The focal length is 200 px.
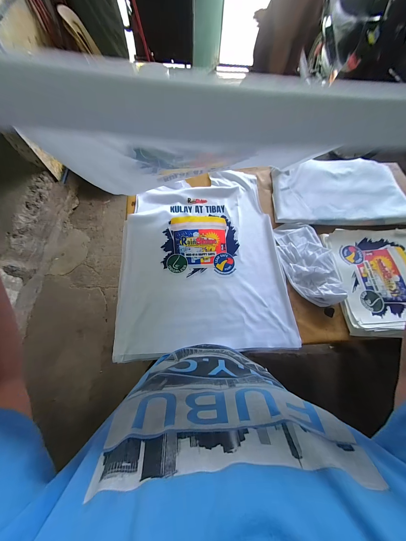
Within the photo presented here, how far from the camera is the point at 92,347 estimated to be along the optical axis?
48.10 inches

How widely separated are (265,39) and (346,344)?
194.8 centimetres

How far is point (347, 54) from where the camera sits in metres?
1.781

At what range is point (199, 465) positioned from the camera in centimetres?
17.4

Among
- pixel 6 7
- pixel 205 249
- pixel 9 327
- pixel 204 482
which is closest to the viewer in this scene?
pixel 204 482

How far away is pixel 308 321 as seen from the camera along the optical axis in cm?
63.1

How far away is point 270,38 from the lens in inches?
47.44

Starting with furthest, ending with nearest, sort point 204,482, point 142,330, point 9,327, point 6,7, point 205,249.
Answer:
point 6,7 > point 205,249 > point 142,330 > point 9,327 > point 204,482

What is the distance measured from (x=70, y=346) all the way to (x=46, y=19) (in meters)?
2.415

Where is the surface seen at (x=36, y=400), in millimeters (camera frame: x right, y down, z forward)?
(-861, 673, 1031)

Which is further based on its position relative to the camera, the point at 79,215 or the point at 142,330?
the point at 79,215

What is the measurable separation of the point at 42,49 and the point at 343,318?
2.659 meters

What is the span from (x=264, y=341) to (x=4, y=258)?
1.624 meters

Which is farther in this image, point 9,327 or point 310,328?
point 310,328

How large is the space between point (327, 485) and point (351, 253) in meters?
0.738

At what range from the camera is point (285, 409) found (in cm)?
22.8

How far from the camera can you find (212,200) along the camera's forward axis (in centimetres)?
79.1

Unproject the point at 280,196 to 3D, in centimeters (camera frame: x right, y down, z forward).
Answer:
(30.8, -29.5, 79.6)

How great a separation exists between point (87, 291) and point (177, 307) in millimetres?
1071

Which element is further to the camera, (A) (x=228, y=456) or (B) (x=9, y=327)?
(B) (x=9, y=327)

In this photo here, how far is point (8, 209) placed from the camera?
1.483 meters

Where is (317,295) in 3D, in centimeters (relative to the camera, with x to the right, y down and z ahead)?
(36.7, 8.1, 63.7)

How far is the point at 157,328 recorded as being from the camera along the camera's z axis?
0.620 m
